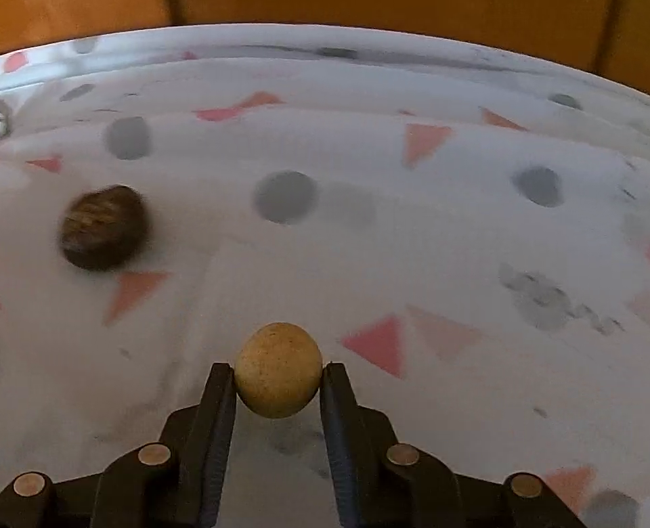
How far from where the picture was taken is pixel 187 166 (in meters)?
0.21

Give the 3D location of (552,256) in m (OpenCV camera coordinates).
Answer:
(0.112, -0.003, 0.182)

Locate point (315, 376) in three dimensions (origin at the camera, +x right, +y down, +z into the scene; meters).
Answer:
(-0.002, 0.031, 0.114)

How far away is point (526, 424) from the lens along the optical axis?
132 millimetres

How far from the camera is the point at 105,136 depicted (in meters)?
0.21

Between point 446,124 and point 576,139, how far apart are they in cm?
12.3

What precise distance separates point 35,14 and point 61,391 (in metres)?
0.39

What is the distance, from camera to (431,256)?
18.0cm

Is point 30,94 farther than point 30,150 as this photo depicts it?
Yes

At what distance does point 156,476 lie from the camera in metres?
0.07

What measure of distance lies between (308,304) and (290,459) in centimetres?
6.1

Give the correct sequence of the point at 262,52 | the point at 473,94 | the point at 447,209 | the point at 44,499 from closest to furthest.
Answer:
the point at 44,499
the point at 447,209
the point at 473,94
the point at 262,52

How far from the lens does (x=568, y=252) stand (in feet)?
0.60

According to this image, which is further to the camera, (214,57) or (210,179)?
(214,57)

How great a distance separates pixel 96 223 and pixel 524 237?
0.649ft

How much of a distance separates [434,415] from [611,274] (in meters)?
0.12

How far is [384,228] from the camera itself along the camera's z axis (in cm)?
18.9

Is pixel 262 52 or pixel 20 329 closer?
pixel 20 329

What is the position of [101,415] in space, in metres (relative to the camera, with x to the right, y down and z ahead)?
(-0.078, 0.055, 0.125)

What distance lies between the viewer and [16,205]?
7.24 inches

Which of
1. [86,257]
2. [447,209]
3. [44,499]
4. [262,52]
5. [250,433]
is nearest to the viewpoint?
[44,499]

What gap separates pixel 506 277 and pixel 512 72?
0.679 ft

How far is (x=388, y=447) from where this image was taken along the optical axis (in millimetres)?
86
